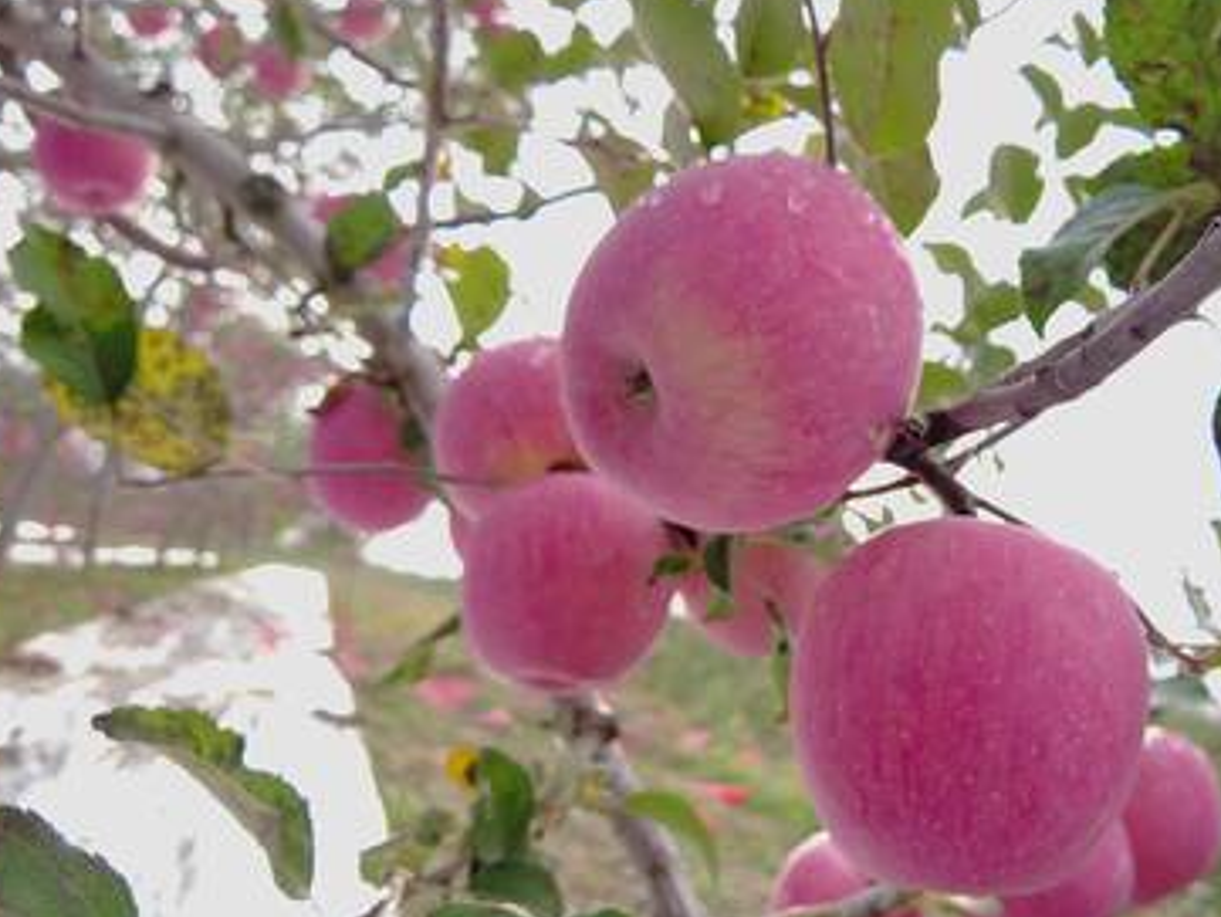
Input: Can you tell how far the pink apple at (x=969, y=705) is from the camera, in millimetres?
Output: 420mm.
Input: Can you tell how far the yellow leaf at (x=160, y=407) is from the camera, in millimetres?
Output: 641mm.
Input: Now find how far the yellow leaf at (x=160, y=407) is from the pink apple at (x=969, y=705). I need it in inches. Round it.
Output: 15in.
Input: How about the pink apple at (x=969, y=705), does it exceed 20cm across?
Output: Nope.
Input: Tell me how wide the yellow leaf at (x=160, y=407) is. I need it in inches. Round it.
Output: 2in.
